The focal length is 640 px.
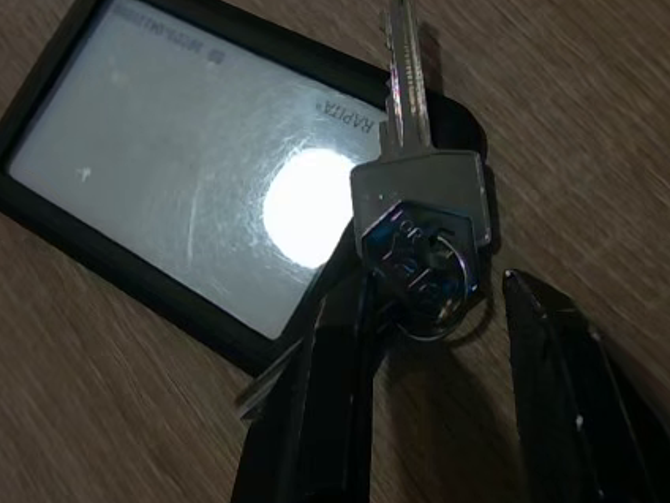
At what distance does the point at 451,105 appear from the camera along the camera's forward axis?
4.93 inches

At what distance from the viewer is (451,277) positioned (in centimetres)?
11.7

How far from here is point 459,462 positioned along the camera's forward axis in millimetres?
117

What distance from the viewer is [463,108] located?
0.125 m

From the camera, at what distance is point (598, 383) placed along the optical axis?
0.077 m

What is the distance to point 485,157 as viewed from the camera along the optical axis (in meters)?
0.123

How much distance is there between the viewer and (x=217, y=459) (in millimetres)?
133

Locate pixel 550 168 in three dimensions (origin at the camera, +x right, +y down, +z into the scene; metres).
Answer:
(0.041, -0.016, 0.119)

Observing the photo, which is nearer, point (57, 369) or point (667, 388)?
point (667, 388)

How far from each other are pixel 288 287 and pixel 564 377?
6.5cm

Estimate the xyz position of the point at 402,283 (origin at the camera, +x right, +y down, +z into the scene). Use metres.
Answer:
(0.012, 0.006, 0.117)

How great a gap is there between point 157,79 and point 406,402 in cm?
9.1

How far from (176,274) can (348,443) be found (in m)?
0.078

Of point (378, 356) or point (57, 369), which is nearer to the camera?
point (378, 356)

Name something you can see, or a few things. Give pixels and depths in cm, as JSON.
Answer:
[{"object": "black card holder", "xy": [157, 176], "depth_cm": 14.5}, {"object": "silver key", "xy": [411, 139], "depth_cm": 12.3}]

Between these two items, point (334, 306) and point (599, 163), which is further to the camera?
point (599, 163)

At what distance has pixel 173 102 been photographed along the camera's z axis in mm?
147

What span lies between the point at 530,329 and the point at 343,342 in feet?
0.098
